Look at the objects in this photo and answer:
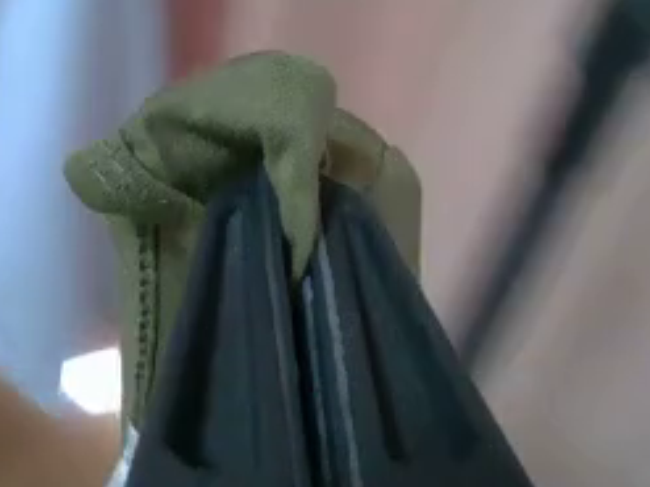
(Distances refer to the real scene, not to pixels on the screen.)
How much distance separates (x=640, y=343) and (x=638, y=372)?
1.33 inches

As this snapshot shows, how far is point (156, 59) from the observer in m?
0.624

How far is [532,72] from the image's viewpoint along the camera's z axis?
0.675 meters

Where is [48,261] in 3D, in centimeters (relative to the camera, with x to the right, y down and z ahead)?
(-22.0, 1.5, 65.8)

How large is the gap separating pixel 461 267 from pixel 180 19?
0.340 metres

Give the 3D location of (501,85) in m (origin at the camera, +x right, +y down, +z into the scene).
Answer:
(0.137, -0.125, 0.691)

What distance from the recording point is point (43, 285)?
0.672m

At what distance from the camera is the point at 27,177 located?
1.979 ft

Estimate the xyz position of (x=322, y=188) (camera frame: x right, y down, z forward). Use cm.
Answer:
(-0.1, -0.7, 11.6)

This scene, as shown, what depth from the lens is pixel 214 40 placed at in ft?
2.461

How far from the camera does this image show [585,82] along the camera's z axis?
0.327 meters

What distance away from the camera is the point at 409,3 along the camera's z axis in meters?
0.682

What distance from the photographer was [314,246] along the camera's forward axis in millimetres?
110

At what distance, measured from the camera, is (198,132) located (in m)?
0.122
